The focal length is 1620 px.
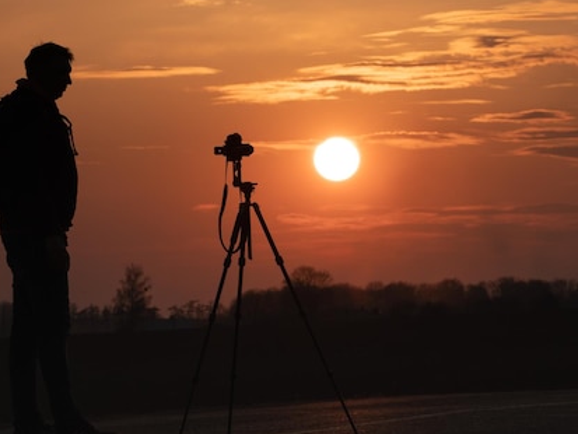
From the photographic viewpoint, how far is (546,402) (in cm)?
1304

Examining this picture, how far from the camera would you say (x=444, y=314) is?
74613 mm

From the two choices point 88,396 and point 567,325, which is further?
point 567,325

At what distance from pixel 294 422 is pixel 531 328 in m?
55.1

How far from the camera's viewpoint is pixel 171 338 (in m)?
73.4

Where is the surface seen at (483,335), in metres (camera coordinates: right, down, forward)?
(7.65, 4.65, 63.83)

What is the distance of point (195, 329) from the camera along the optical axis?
79.2 meters

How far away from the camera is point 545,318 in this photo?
6864cm

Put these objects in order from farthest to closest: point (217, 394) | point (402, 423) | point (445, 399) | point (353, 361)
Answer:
point (353, 361) → point (217, 394) → point (445, 399) → point (402, 423)

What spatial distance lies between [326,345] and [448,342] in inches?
210

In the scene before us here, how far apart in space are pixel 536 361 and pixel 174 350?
18698 mm

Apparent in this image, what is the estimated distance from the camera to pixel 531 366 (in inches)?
2091

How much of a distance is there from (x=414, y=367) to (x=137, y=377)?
10.5 meters

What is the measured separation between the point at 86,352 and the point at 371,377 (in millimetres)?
19513

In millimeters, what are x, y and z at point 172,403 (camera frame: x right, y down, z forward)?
(-3330, 5356, 46642)

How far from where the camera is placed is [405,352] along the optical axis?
6064cm

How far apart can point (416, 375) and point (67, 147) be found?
136 feet

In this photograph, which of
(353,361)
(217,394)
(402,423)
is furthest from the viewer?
(353,361)

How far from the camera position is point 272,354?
63840 millimetres

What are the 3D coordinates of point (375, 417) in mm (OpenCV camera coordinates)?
(623, 1442, 11673)

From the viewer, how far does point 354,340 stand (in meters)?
65.9

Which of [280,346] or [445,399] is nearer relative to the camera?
[445,399]

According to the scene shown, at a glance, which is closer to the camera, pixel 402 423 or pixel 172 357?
pixel 402 423
